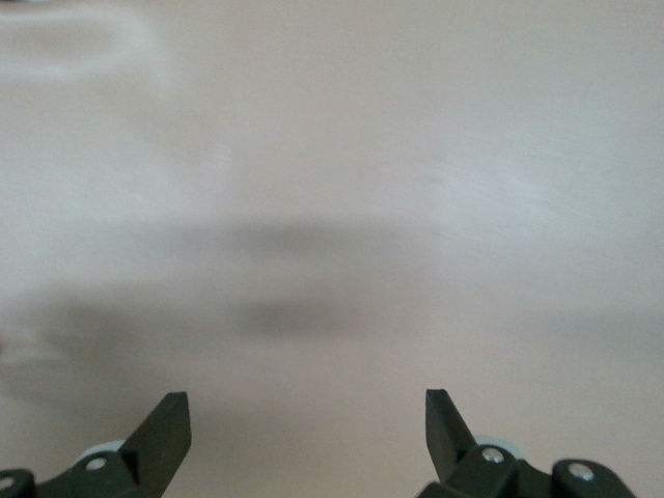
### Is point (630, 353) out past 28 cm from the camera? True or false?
true

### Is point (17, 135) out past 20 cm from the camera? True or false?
true

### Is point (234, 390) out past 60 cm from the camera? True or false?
false

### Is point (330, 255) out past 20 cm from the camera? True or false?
true

